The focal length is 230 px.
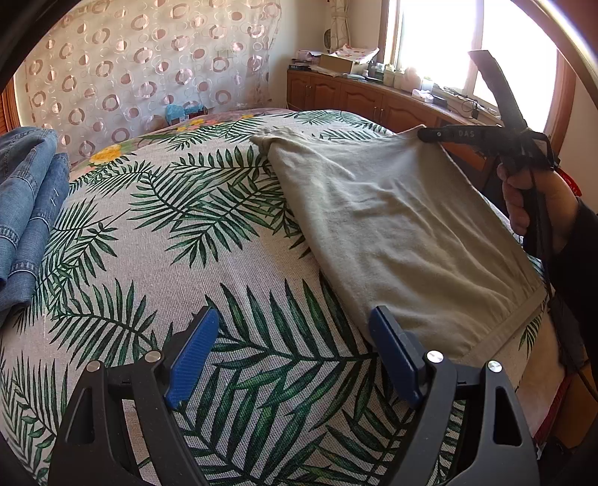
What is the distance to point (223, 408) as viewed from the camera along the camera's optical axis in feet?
0.291

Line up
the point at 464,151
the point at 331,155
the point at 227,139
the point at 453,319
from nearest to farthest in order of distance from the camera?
the point at 453,319 → the point at 331,155 → the point at 227,139 → the point at 464,151

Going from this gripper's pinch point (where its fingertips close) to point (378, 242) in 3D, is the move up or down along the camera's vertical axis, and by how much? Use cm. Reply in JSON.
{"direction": "up", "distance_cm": 4.2}

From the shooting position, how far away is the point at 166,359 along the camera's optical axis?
0.228 ft

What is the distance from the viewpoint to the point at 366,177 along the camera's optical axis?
0.695 feet

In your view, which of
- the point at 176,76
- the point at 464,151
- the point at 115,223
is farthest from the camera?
the point at 176,76

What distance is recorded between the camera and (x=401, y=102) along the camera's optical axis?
1.018 metres

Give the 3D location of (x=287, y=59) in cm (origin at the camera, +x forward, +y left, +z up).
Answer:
(155.2, 5.4, 173.0)

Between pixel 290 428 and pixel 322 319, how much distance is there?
0.203 ft

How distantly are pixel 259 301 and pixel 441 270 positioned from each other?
122mm

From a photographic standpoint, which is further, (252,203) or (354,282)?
(252,203)

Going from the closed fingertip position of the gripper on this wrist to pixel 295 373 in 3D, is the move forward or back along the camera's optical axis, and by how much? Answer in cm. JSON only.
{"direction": "back", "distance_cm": 2.7}

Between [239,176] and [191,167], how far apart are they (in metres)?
0.063

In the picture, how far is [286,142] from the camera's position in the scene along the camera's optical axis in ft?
0.737

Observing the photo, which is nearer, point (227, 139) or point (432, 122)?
point (227, 139)

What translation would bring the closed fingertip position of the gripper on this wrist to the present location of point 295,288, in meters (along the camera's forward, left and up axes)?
(0.005, -0.001, 0.013)

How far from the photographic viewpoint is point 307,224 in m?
0.162

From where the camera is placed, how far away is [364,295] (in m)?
0.127

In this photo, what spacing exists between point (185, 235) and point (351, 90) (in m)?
1.611

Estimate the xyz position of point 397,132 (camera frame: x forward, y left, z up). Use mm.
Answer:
(1146, -613, 710)

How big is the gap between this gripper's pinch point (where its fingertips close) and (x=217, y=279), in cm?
5.0

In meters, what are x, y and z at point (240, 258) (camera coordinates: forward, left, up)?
(0.148, 0.034, -0.004)

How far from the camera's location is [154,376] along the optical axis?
0.059m

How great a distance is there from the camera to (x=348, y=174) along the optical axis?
0.689ft

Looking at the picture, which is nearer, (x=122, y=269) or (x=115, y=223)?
(x=122, y=269)

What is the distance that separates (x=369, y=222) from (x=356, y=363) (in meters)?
0.102

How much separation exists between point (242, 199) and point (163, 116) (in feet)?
6.208
